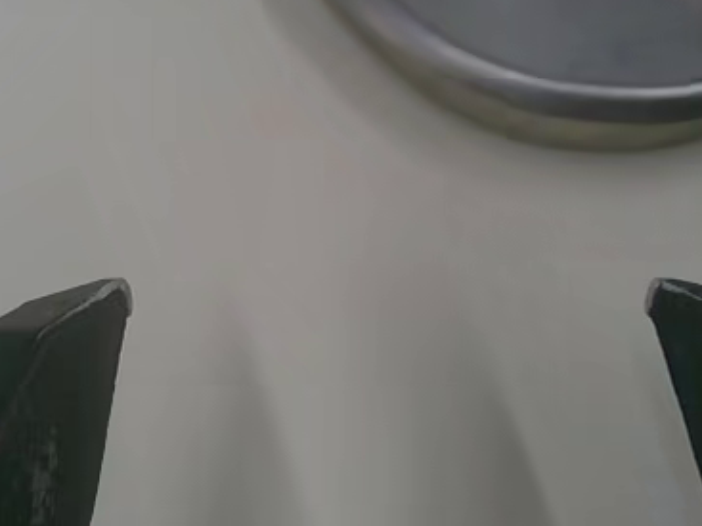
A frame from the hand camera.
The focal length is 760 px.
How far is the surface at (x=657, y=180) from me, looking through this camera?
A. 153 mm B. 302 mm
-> A. 153 mm
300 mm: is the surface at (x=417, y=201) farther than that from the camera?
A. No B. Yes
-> A. No
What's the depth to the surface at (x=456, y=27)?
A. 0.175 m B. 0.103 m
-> A. 0.175 m
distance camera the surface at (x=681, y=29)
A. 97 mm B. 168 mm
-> B. 168 mm
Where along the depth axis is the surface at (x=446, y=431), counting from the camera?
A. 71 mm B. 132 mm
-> B. 132 mm
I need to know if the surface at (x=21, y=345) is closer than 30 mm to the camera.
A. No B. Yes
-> A. No
